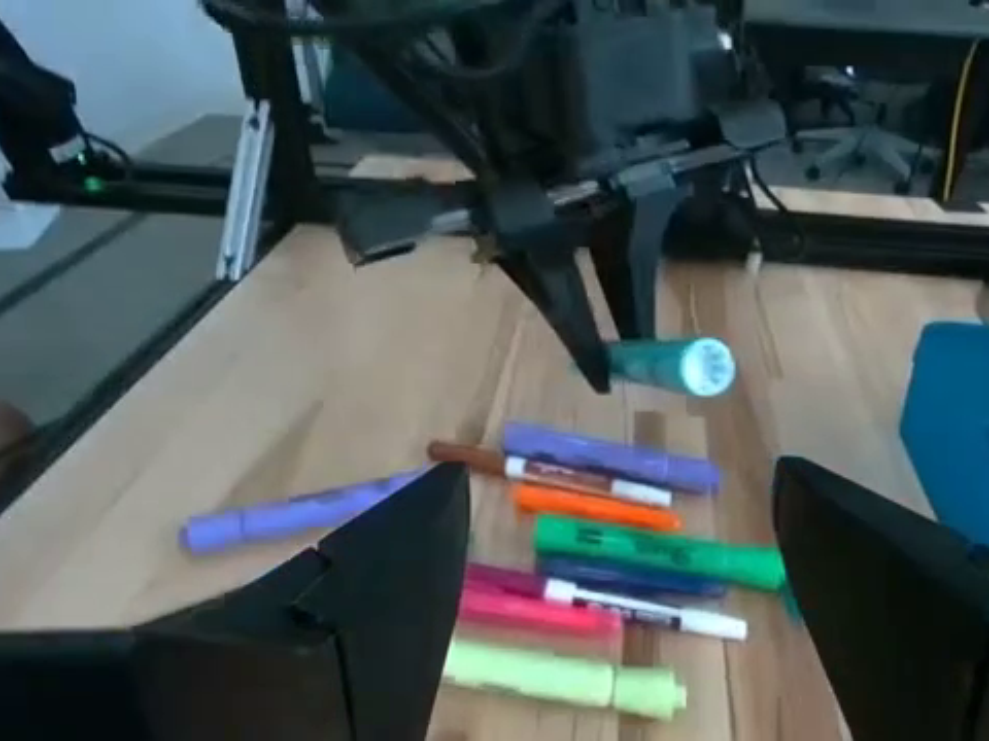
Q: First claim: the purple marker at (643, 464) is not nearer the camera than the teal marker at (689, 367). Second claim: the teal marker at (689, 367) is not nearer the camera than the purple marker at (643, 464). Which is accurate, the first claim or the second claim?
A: the first claim
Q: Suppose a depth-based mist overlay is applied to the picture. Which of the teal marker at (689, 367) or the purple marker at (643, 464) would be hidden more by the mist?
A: the purple marker
